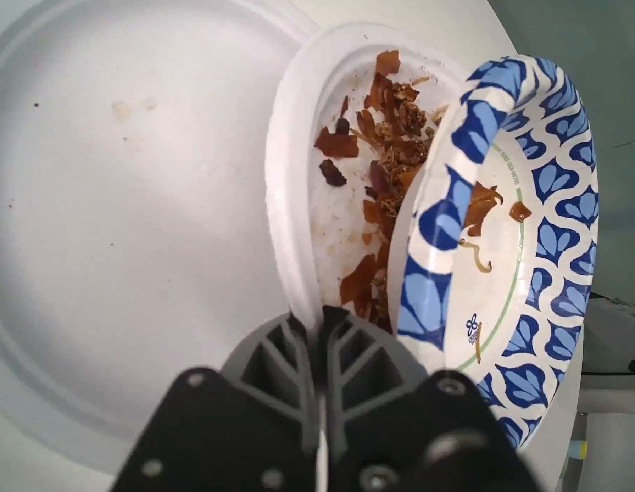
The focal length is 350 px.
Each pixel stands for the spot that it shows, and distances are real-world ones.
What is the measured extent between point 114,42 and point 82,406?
159 mm

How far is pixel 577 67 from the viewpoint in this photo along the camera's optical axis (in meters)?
0.616

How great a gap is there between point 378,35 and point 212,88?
0.091 meters

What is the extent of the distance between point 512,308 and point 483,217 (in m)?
0.063

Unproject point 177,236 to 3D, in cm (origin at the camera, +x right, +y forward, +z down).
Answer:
(-6.5, 15.8, -0.4)

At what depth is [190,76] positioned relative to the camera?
6.66 inches

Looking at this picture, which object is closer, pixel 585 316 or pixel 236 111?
pixel 236 111

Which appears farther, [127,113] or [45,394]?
[127,113]

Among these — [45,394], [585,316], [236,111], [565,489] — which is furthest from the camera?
[565,489]

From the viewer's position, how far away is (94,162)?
0.455 feet

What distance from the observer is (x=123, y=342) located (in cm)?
13.8

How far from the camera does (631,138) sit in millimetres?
651

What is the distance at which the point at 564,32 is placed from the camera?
22.87 inches

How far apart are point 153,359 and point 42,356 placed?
43mm

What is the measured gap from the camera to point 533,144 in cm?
18.9

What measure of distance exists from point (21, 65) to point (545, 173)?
0.276 meters

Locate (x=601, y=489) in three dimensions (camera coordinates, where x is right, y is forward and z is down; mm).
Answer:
(1157, 1129, 1025)

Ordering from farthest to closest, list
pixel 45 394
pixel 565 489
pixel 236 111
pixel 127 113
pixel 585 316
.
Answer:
pixel 565 489 → pixel 585 316 → pixel 236 111 → pixel 127 113 → pixel 45 394

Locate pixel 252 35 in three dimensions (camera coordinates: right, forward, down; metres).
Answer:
(-0.038, 0.188, -0.122)

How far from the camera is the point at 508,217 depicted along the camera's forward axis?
21.6 cm

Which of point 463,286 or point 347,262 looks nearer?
point 347,262

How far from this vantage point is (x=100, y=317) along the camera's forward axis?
5.27 inches

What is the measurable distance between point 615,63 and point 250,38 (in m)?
0.788
